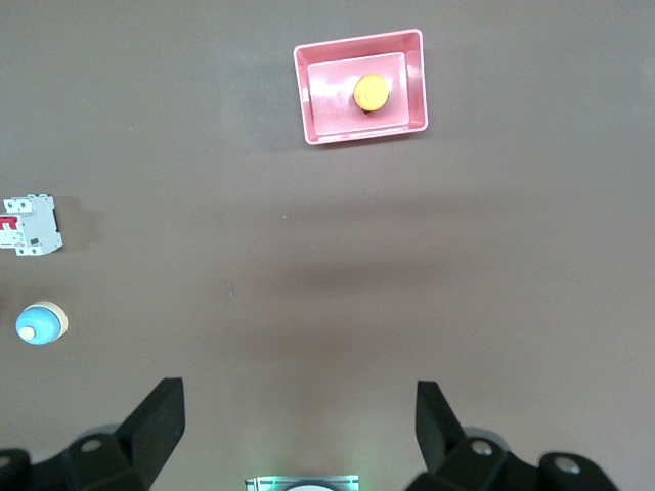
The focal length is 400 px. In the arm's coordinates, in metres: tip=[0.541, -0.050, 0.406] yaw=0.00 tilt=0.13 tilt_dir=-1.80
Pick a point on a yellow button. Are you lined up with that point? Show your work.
Yellow button: pixel (372, 89)
Where the gripper would land: (327, 220)
Error right in the picture ≈ 0.054 m
Error up in the picture ≈ 0.161 m
Picture right, in the arm's axes = (cos(yaw), sin(yaw)) = (cos(0.00), sin(0.00)) = (1.000, 0.000)
Picture up, in the arm's axes = (-sin(yaw), cos(yaw)) = (0.000, 1.000)
Move = error right · picture right + error up · picture up = 0.054 · (1.000, 0.000) + 0.161 · (0.000, 1.000) = (0.054, 0.161) m
New position = tip + move = (0.541, -0.050) + (0.054, 0.161) = (0.595, 0.111) m
Distance to move = √(0.054² + 0.161²) = 0.170 m
Lined up (within 0.02 m)? 0.170 ≥ 0.02, so no
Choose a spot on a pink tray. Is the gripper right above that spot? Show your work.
Pink tray: pixel (331, 67)
Where the gripper would land: (327, 220)
Error right in the picture ≈ 0.007 m
Error up in the picture ≈ 0.200 m
Picture right, in the arm's axes = (cos(yaw), sin(yaw)) = (cos(0.00), sin(0.00)) = (1.000, 0.000)
Picture up, in the arm's axes = (-sin(yaw), cos(yaw)) = (0.000, 1.000)
Move = error right · picture right + error up · picture up = 0.007 · (1.000, 0.000) + 0.200 · (0.000, 1.000) = (0.007, 0.200) m
New position = tip + move = (0.541, -0.050) + (0.007, 0.200) = (0.548, 0.150) m
Distance to move = √(0.007² + 0.200²) = 0.200 m
Lined up (within 0.02 m)? 0.200 ≥ 0.02, so no
